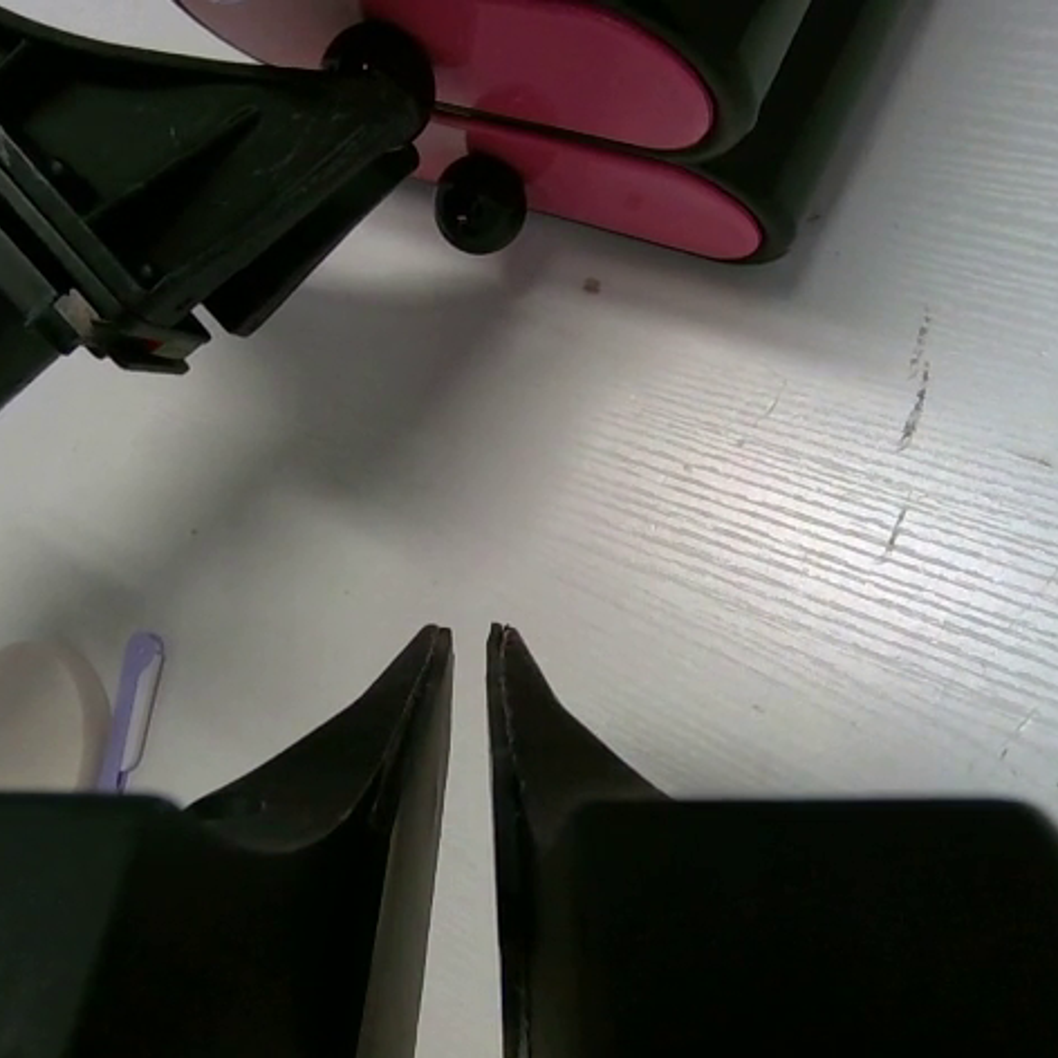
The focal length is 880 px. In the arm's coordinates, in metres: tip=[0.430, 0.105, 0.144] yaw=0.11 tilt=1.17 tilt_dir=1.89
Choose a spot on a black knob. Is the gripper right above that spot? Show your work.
Black knob: pixel (478, 189)
Where the gripper would land: (672, 696)
Offset right in the image ≈ -0.042 m
Offset up in the image ≈ 0.151 m
Image right, in the arm's axes = (cos(yaw), sin(yaw)) = (cos(0.11), sin(0.11)) = (0.994, 0.110)
Image up, in the arm's axes = (-sin(yaw), cos(yaw)) = (-0.110, 0.994)
Move = offset right × image right + offset up × image up = -0.042 × (0.994, 0.110) + 0.151 × (-0.110, 0.994) = (-0.058, 0.145) m
New position = tip + move = (0.430, 0.105) + (-0.058, 0.145) = (0.372, 0.250) m
Length of the move = √((-0.058)² + 0.145²) = 0.156 m
Lined up (within 0.02 m)? 0.156 ≥ 0.02, so no
